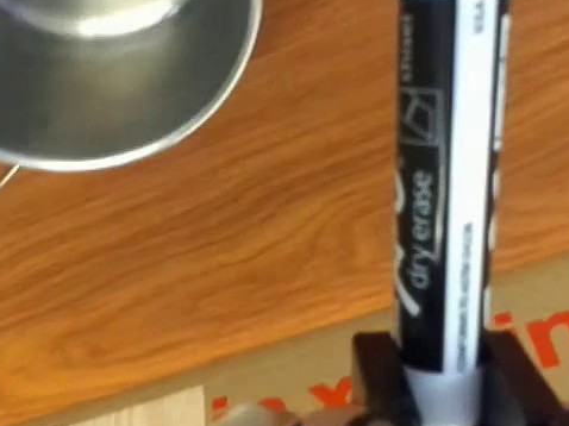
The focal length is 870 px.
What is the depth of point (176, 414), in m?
0.367
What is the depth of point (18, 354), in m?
0.366
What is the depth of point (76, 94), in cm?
24.5
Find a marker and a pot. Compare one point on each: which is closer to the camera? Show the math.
Marker: at (444, 170), depth: about 13.9 cm
Pot: at (69, 88), depth: about 24.8 cm
Comparison: 13.9 < 24.8
Closer to the camera: marker
